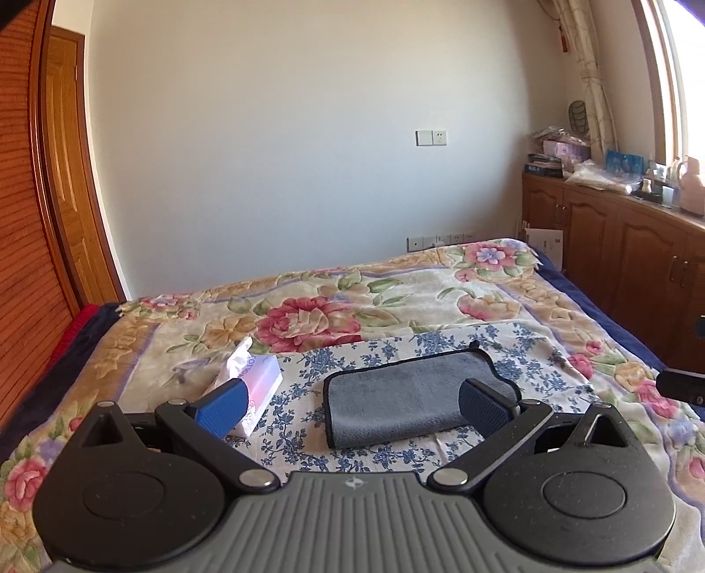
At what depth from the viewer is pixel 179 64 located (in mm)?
1211

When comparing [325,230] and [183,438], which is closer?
[183,438]

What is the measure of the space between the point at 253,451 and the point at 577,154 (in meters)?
1.929

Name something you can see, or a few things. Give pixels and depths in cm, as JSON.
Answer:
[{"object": "grey towel", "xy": [406, 392], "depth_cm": 52.3}, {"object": "pink tissue box", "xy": [256, 384], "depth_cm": 50.9}, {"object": "blue-flowered white cloth", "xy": [388, 353], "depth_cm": 64.3}, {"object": "floral blanket", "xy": [309, 318], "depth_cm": 84.8}]

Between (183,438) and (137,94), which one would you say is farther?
(137,94)

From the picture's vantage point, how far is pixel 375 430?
0.435 meters

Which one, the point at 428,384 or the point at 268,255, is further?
the point at 268,255

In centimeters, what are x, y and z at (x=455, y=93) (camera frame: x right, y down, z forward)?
(55.1, -116.9, 148.1)

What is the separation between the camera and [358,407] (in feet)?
1.650

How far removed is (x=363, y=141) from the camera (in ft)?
5.157

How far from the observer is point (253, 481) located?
0.058 metres

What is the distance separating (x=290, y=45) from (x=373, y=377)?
1.671m

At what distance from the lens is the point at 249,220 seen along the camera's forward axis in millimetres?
1684

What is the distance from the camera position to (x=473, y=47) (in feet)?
4.430

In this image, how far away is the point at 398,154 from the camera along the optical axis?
63.76 inches

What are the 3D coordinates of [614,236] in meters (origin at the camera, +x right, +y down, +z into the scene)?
(1.132, -0.298, 1.081)

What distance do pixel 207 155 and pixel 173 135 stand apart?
0.244 m

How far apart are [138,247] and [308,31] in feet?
5.130
